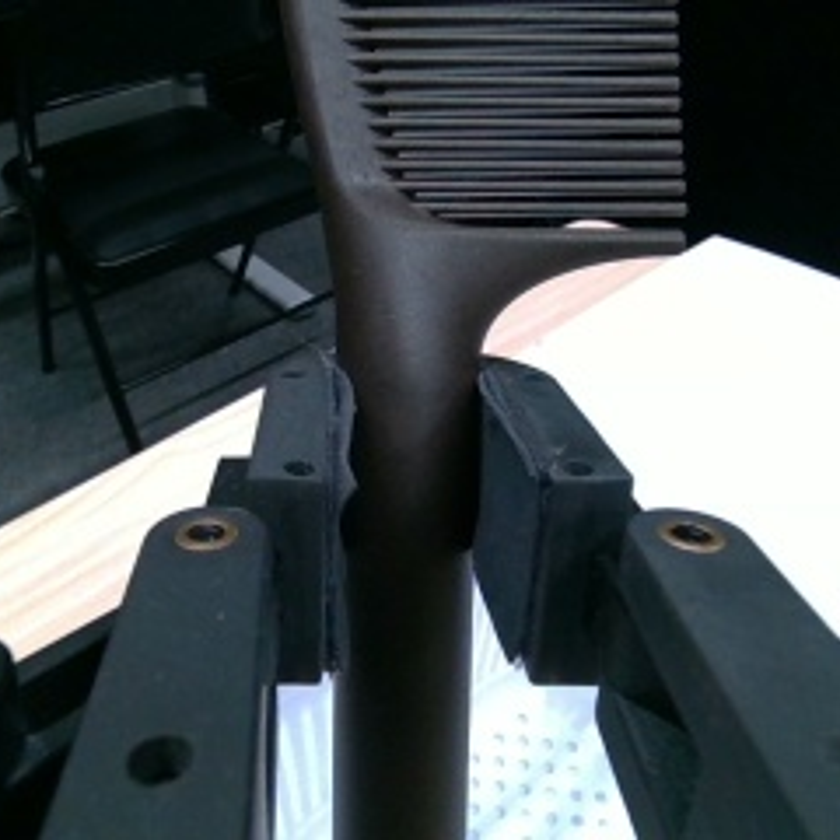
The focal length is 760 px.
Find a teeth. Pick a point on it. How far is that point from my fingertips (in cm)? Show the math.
Where the fingertips would meet: pixel (422, 463), depth ≈ 11.2 cm
Teeth: pixel (519, 96), depth ≈ 10.1 cm
Ahead = object depth − fingertip depth = 10.1 − 11.2 = -1.1 cm
Right of the fingertips ≈ 1.2 cm
Down from the fingertips ≈ -5.0 cm
Straight-line distance = √(ahead² + right² + down²) = √((-1.1)² + 1.2² + (-5.0)²) = 5.3 cm
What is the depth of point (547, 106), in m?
0.102
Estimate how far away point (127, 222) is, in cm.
104.2
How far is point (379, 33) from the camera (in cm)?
10.1
